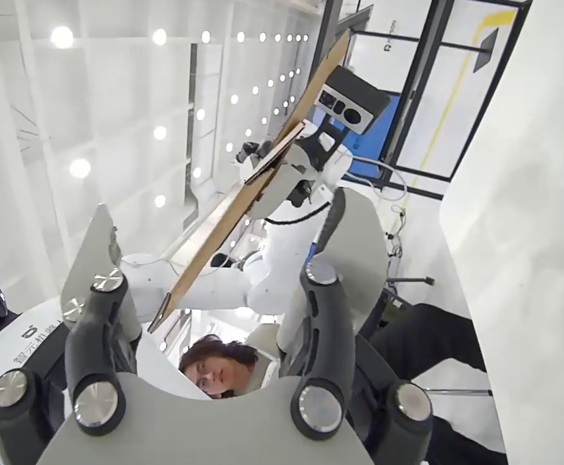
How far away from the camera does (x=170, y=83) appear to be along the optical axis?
4139 millimetres

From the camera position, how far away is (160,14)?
357.9cm

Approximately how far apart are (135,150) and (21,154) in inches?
58.05

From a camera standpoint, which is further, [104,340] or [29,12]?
[29,12]

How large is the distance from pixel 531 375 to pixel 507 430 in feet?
0.186

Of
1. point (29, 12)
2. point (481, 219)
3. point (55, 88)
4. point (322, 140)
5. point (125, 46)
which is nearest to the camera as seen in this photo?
point (322, 140)

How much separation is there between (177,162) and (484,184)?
15.950 ft

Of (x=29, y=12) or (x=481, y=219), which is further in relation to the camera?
(x=29, y=12)

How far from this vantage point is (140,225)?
179.12 inches

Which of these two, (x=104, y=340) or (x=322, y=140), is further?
(x=322, y=140)

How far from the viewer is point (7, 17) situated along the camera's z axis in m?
2.183

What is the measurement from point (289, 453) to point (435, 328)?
1.254m

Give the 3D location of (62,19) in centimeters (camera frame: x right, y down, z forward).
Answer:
(-233.6, -227.9, 259.5)

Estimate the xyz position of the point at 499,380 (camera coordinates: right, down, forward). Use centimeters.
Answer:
(22.5, 15.4, 35.6)

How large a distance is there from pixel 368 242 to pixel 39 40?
3986 millimetres

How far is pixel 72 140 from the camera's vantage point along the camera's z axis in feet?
10.390

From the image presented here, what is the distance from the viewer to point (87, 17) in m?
2.809

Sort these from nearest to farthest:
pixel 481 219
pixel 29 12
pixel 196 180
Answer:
1. pixel 481 219
2. pixel 29 12
3. pixel 196 180

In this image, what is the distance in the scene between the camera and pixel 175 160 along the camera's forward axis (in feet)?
15.543

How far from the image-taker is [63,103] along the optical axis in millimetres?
2933

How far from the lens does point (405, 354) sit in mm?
1209

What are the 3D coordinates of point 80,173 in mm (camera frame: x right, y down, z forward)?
(-2554, -713, 3398)
